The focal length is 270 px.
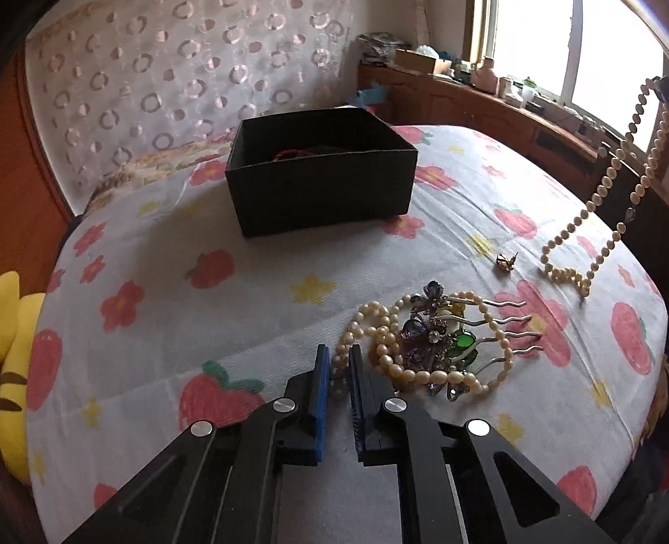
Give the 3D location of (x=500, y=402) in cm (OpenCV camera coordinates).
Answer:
(8.6, 6.6, 10.7)

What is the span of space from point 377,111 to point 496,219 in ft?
5.808

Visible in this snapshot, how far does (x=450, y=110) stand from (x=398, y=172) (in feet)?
5.088

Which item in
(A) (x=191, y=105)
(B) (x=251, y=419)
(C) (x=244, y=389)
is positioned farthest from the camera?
(A) (x=191, y=105)

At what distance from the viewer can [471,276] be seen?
0.165 metres

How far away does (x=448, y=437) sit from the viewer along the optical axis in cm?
6.3

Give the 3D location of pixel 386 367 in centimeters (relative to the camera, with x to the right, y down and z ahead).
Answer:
(2.4, 4.4, 11.8)

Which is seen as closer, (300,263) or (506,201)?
(300,263)

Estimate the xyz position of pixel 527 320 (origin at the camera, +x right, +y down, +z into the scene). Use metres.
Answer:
(0.125, 0.030, 0.139)

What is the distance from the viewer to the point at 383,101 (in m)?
1.599

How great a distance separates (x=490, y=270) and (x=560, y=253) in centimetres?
10.3

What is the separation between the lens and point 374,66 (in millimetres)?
1605

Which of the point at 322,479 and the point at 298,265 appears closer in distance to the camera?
the point at 322,479

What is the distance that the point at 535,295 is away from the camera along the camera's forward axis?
152 mm

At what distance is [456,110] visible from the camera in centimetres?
123.2

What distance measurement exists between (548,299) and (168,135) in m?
2.110

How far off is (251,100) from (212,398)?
206.5cm

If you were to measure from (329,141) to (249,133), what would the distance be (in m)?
0.083

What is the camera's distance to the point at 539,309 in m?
0.144

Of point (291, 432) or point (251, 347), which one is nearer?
point (291, 432)

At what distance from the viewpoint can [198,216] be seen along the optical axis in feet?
0.701

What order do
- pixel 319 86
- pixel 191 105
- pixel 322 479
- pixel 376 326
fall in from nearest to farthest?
pixel 322 479 < pixel 376 326 < pixel 191 105 < pixel 319 86

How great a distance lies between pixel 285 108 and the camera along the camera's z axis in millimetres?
1764
